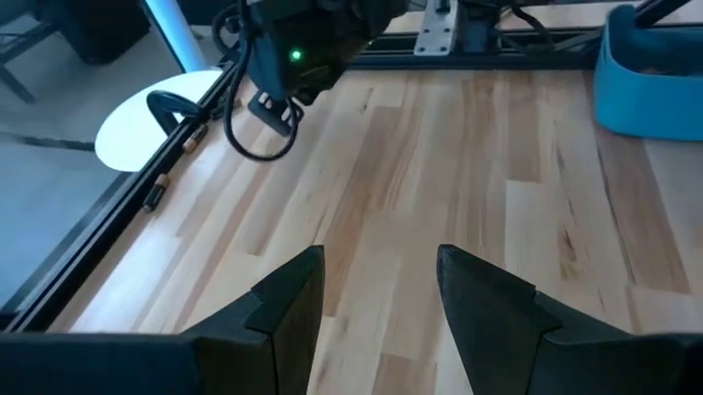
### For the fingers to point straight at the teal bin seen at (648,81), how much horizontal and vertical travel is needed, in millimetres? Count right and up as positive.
[251, 48]

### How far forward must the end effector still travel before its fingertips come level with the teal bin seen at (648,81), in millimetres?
234

